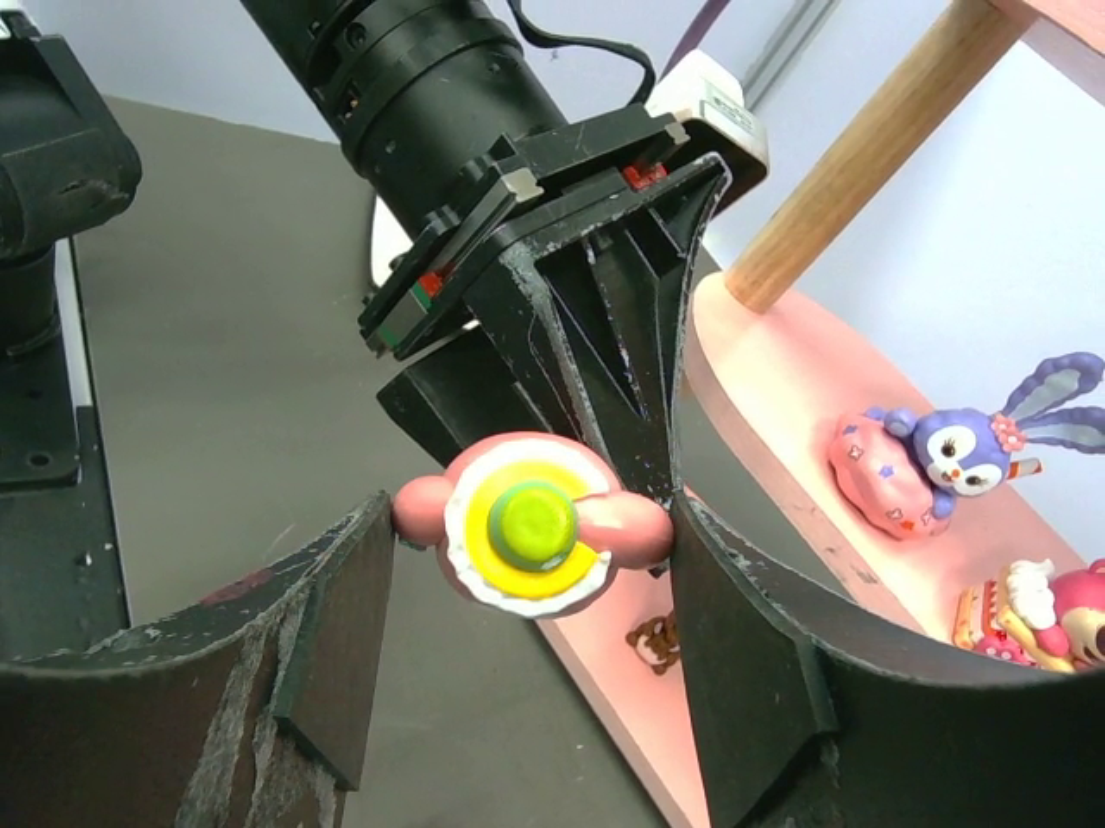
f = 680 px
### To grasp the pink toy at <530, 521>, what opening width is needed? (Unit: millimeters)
39 mm

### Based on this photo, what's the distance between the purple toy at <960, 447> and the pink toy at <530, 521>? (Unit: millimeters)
189 mm

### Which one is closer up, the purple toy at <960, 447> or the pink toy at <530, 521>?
The pink toy

